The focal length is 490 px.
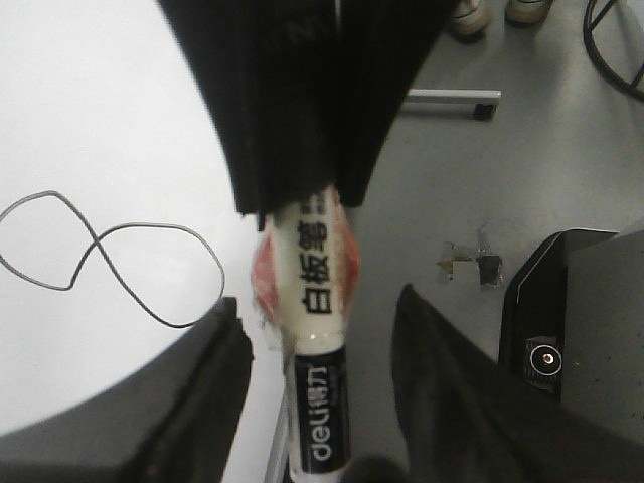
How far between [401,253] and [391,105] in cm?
107.5

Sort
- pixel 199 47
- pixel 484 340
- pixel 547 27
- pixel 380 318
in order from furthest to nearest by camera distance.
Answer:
pixel 547 27 → pixel 380 318 → pixel 484 340 → pixel 199 47

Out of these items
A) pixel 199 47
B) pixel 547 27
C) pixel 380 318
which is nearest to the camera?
pixel 199 47

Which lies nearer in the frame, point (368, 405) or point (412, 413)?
point (412, 413)

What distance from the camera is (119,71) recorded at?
350 millimetres

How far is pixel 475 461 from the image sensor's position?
0.072 m

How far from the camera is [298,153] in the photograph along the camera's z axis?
9.4 centimetres

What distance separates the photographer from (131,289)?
34.5 centimetres

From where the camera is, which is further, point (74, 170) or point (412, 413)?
point (74, 170)

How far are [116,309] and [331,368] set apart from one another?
271 mm

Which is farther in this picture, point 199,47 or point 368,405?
point 368,405

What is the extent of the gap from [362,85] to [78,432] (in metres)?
0.069

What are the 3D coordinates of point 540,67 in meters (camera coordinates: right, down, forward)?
(0.530, -0.368, 1.210)

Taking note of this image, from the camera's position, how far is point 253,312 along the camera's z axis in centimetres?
41.1

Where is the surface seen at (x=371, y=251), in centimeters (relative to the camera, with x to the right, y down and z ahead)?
(11.6, 7.5, 116.7)

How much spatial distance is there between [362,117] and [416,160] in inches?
45.67

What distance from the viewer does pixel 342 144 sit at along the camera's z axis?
0.099 metres

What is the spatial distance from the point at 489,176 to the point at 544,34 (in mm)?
402

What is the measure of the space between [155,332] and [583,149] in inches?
41.92

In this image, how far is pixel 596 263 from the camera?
0.756m

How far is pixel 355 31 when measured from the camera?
8.3cm

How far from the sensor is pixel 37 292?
0.307 metres

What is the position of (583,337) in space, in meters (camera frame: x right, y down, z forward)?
(0.398, 0.181, 0.762)
